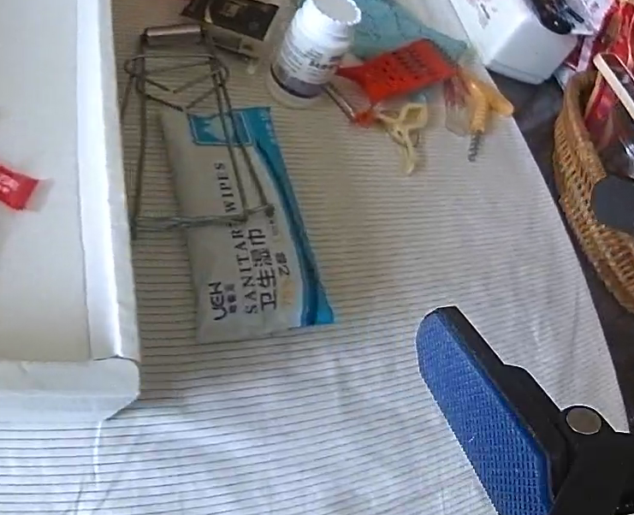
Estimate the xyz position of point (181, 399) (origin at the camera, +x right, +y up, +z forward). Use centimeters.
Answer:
(-7.2, -8.2, 28.4)

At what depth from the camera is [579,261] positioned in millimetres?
502

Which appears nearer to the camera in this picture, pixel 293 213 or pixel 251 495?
pixel 251 495

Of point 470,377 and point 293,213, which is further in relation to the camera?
point 293,213

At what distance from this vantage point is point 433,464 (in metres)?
0.34

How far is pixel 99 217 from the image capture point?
23.0 cm

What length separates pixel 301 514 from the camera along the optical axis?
11.17 inches

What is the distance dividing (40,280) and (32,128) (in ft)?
0.36

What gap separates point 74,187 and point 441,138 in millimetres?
336

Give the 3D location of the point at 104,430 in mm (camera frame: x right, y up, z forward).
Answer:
(-107, -97, 257)

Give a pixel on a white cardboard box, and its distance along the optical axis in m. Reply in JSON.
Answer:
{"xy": [111, 115], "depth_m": 0.221}

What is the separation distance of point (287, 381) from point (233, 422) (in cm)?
4.3

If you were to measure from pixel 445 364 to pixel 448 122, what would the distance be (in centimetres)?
42.5

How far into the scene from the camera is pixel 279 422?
303 millimetres

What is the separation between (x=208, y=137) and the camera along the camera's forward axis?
0.34 meters

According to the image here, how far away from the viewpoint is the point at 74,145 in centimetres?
31.3

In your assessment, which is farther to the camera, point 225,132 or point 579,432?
point 225,132

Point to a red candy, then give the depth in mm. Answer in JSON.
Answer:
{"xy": [0, 179], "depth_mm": 275}

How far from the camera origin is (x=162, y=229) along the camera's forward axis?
32.0cm
